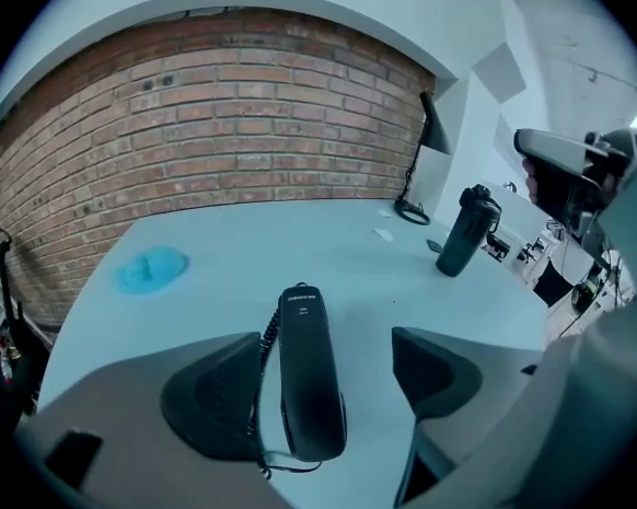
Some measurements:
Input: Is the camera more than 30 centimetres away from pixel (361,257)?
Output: Yes.
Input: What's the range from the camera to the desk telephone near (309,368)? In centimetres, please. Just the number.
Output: 13.7
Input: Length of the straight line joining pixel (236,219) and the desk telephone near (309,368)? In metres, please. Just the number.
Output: 0.449
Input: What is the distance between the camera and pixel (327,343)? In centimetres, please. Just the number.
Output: 15.9
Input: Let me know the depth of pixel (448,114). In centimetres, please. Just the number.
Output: 46.8
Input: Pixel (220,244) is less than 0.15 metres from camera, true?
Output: No.
